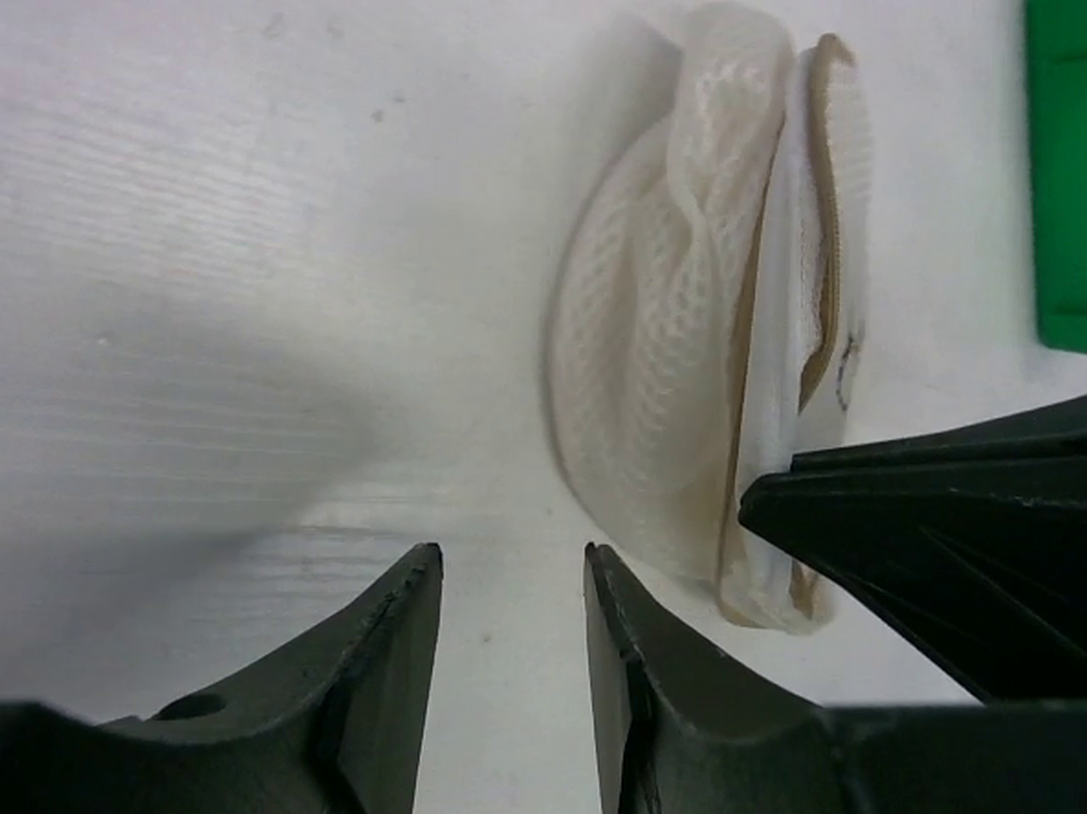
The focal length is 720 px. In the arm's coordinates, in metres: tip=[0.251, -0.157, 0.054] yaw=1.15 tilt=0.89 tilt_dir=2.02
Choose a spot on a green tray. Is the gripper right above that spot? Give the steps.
Green tray: at (1082, 33)
Going straight down, the gripper lands at: (418, 506)
Gap right in the picture ≈ 0.348 m
Gap up in the picture ≈ 0.178 m
Picture right, in the arm's axes = (cos(yaw), sin(yaw)) = (cos(1.15), sin(1.15)) = (0.408, 0.913)
Picture up, in the arm's axes = (-sin(yaw), cos(yaw)) = (-0.913, 0.408)
Move = gap right * picture right + gap up * picture up = 0.348 * (0.408, 0.913) + 0.178 * (-0.913, 0.408) = (-0.021, 0.390) m
Goal = tip + move = (0.251, -0.157) + (-0.021, 0.390) = (0.230, 0.233) m
Length of the move = sqrt((-0.021)^2 + 0.390^2) = 0.391 m
Lined up (within 0.02 m)? 0.391 >= 0.02, so no
